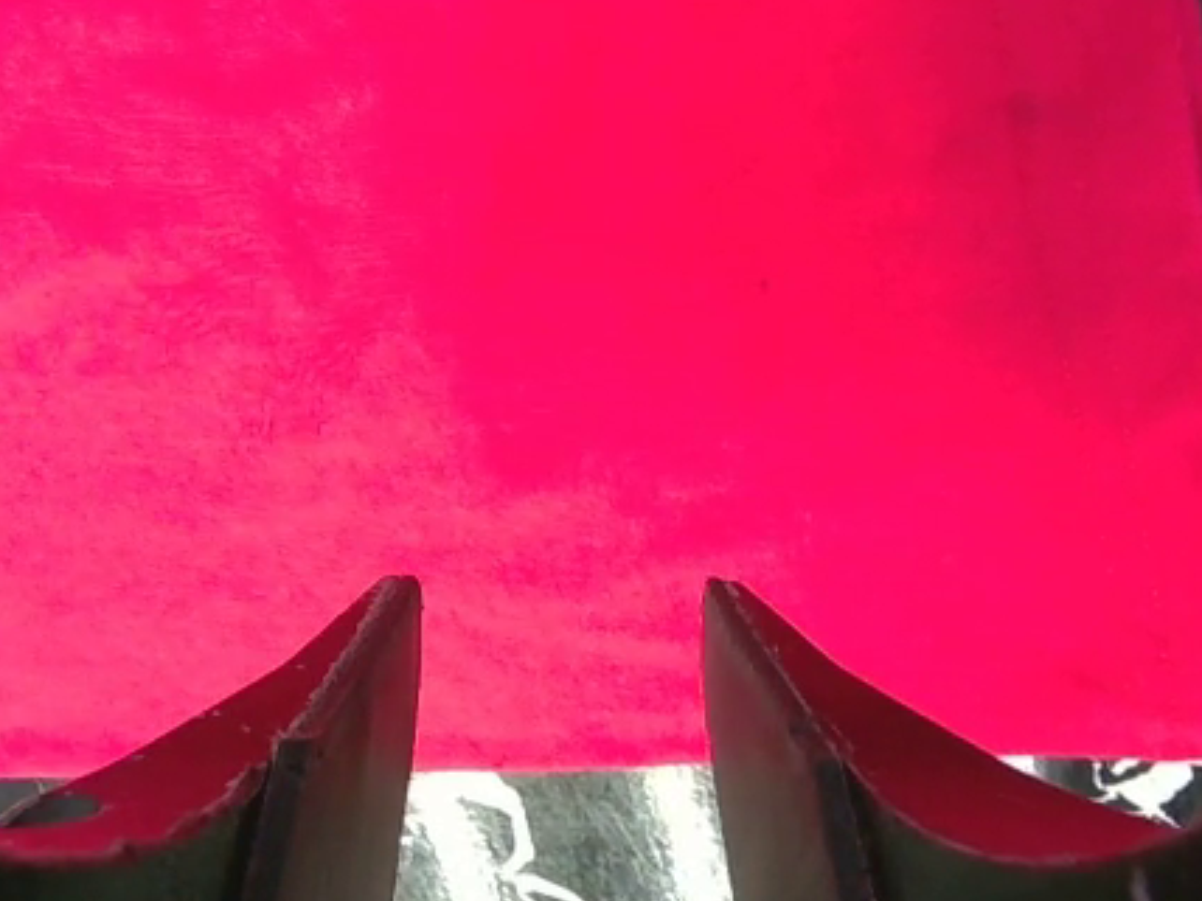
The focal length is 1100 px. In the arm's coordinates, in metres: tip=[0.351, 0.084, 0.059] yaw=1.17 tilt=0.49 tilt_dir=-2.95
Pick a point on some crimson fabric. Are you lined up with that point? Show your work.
Crimson fabric: pixel (226, 200)
Spot straight below the gripper: (640, 449)
Error right in the picture ~ -0.073 m
Error up in the picture ~ 0.040 m
Picture right, in the arm's axes = (cos(yaw), sin(yaw)) = (cos(1.17), sin(1.17)) = (0.390, 0.921)
Picture up, in the arm's axes = (-sin(yaw), cos(yaw)) = (-0.921, 0.390)
Move = error right * picture right + error up * picture up = -0.073 * (0.390, 0.921) + 0.040 * (-0.921, 0.390) = (-0.065, -0.052) m
Goal = tip + move = (0.351, 0.084) + (-0.065, -0.052) = (0.286, 0.032) m
Distance to move = sqrt((-0.065)**2 + (-0.052)**2) = 0.083 m
Lined up (within 0.02 m)? 0.083 >= 0.02, so no
